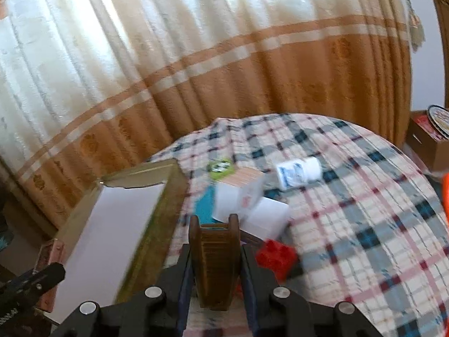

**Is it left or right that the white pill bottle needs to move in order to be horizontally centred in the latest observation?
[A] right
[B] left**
B

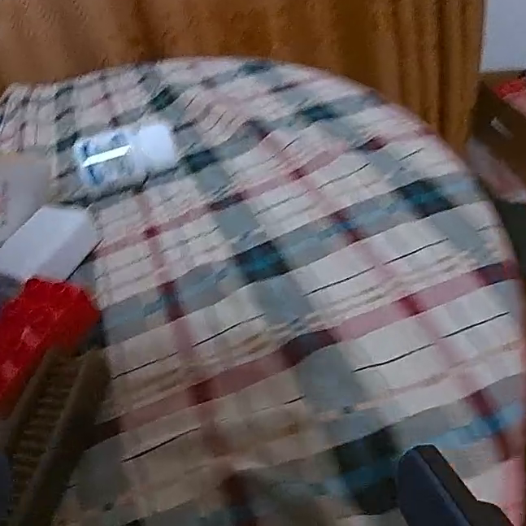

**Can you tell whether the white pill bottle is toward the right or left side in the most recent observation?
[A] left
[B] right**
A

